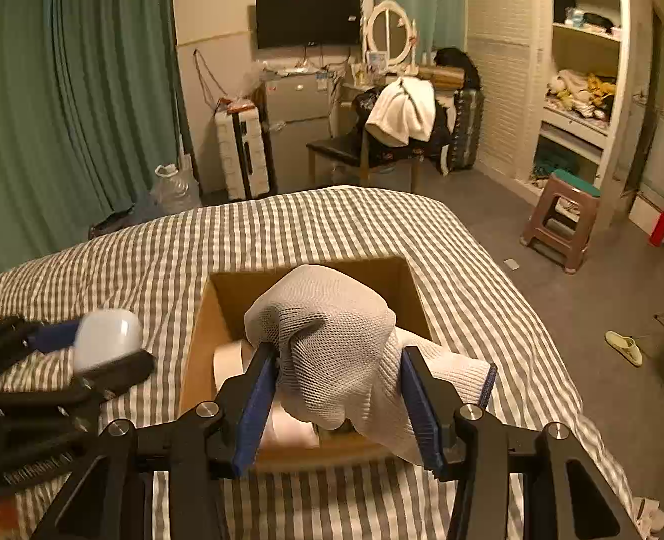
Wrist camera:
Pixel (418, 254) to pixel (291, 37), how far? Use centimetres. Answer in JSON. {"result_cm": 178.8}
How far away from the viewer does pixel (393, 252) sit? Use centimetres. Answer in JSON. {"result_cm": 49.5}
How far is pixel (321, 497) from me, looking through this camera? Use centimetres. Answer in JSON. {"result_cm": 23.7}
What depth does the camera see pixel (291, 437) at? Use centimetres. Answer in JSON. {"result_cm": 21.5}
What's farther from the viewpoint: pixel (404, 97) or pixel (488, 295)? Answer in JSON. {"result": "pixel (404, 97)"}
